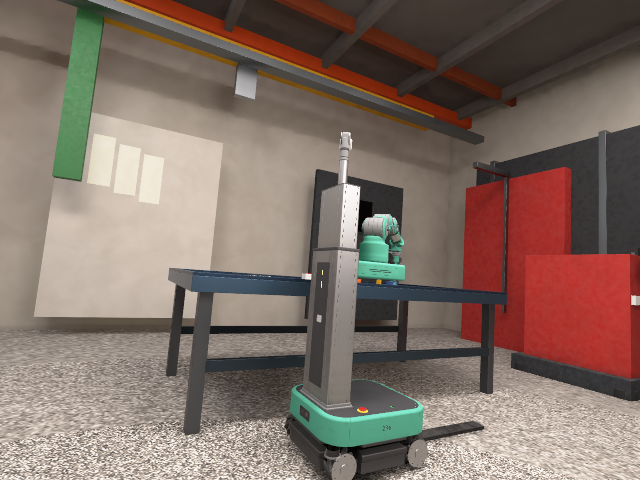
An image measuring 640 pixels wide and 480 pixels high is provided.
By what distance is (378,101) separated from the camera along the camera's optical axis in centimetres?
504.6

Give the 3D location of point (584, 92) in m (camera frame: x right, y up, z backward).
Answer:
(3.816, 2.128, -5.141)

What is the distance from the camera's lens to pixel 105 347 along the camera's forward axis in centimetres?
340.7

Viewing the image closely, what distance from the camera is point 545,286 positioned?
3.71 metres

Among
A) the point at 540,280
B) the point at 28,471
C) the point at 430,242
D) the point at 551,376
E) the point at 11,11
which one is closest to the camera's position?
the point at 28,471

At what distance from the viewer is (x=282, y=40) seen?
520.7 centimetres

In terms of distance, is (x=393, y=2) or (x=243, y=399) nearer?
(x=243, y=399)

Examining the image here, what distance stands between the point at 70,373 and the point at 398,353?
7.701 ft

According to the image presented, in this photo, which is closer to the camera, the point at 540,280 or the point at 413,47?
the point at 540,280

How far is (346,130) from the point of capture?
6.09 metres

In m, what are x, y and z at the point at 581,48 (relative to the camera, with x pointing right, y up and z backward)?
(3.602, 2.637, -4.907)

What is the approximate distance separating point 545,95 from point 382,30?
2.89 metres

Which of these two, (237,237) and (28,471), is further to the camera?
(237,237)

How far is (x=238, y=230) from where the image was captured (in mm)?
5120

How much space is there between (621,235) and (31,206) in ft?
22.06

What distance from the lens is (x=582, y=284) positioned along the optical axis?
3406 millimetres

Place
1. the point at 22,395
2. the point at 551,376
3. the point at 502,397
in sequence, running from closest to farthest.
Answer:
the point at 22,395, the point at 502,397, the point at 551,376

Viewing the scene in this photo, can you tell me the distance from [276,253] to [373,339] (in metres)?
1.88

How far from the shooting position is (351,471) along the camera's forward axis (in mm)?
1450

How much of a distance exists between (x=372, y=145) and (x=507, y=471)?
5435mm

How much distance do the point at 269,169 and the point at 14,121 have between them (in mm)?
3015

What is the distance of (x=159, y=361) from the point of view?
10.040 feet

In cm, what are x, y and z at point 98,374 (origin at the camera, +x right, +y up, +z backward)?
(-161.5, -98.0, -259.7)
